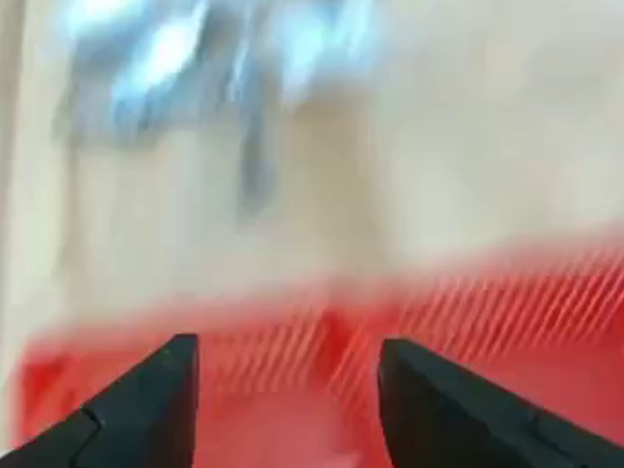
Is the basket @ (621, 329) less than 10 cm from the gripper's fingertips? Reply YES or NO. NO.
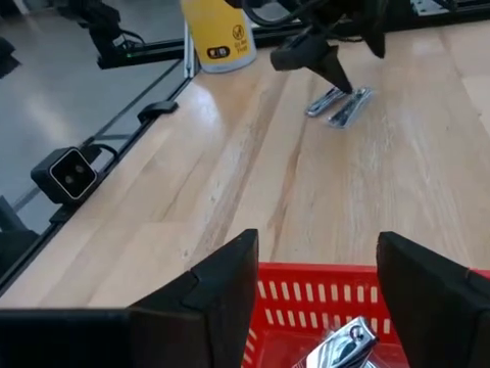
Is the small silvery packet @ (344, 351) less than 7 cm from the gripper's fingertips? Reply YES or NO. NO.
